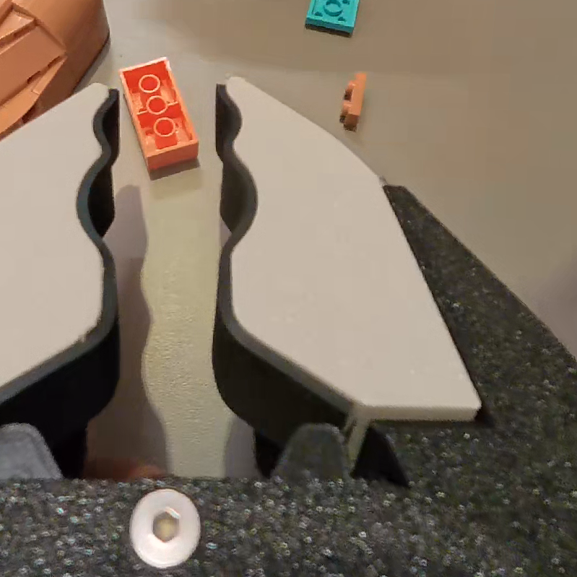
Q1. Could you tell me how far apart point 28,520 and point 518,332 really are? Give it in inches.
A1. 2.3 in

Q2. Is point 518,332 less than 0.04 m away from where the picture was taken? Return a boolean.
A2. false

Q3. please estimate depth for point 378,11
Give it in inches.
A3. 7.7 in

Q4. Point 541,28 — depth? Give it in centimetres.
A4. 20.3 cm

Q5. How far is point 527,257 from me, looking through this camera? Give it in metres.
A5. 0.182 m

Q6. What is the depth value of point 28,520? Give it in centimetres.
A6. 5.4 cm

